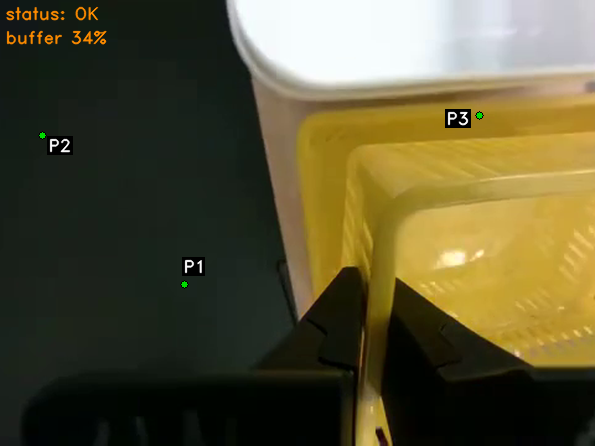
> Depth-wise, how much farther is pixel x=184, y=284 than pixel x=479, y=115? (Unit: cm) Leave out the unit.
21.0
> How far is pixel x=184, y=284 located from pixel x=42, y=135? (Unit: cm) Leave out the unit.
16.3
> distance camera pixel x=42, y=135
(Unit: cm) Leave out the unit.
33.7
